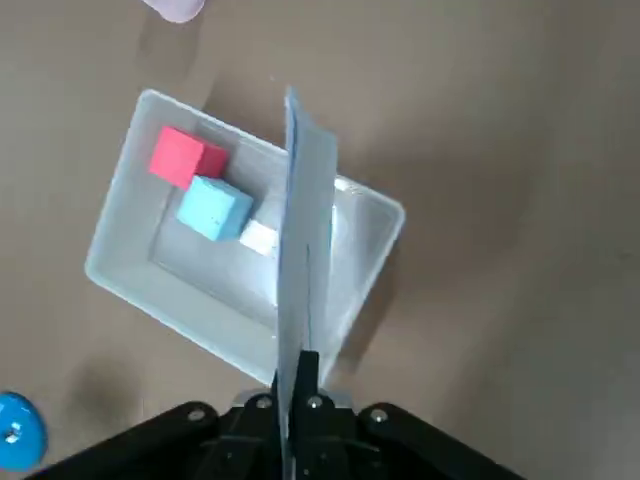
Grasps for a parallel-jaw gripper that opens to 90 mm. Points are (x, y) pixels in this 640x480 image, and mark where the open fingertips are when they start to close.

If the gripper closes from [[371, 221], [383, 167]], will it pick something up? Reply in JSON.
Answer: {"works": true}

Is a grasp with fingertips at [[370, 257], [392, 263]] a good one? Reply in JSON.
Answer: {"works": true}

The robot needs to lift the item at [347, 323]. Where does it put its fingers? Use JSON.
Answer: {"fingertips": [[359, 271], [391, 274]]}

